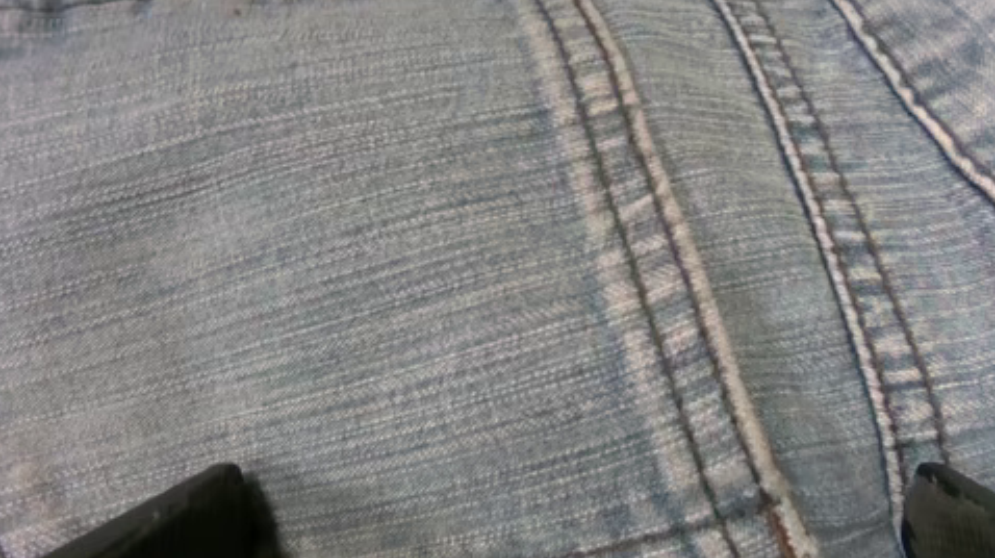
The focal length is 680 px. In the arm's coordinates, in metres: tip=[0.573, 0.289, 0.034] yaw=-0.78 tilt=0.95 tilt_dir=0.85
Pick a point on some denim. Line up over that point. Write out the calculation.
Denim: at (379, 242)
Spot straight below the gripper: (581, 505)
Error right in the picture ~ -0.036 m
Error up in the picture ~ 0.043 m
Picture right, in the arm's axes = (cos(yaw), sin(yaw)) = (cos(-0.78), sin(-0.78)) = (0.711, -0.703)
Picture up, in the arm's axes = (-sin(yaw), cos(yaw)) = (0.703, 0.711)
Move = error right * picture right + error up * picture up = -0.036 * (0.711, -0.703) + 0.043 * (0.703, 0.711) = (0.005, 0.056) m
Goal = tip + move = (0.573, 0.289) + (0.005, 0.056) = (0.578, 0.345) m
Distance to move = sqrt(0.005**2 + 0.056**2) = 0.056 m
Lined up before the move (within 0.02 m)? 0.056 >= 0.02, so no
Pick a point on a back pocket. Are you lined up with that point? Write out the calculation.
Back pocket: at (309, 261)
Spot straight below the gripper: (581, 505)
Error right in the picture ~ -0.047 m
Error up in the picture ~ 0.039 m
Picture right, in the arm's axes = (cos(yaw), sin(yaw)) = (cos(-0.78), sin(-0.78)) = (0.711, -0.703)
Picture up, in the arm's axes = (-sin(yaw), cos(yaw)) = (0.703, 0.711)
Move = error right * picture right + error up * picture up = -0.047 * (0.711, -0.703) + 0.039 * (0.703, 0.711) = (-0.006, 0.061) m
Goal = tip + move = (0.573, 0.289) + (-0.006, 0.061) = (0.567, 0.350) m
Distance to move = sqrt((-0.006)**2 + 0.061**2) = 0.061 m
Lined up (within 0.02 m)? 0.061 >= 0.02, so no
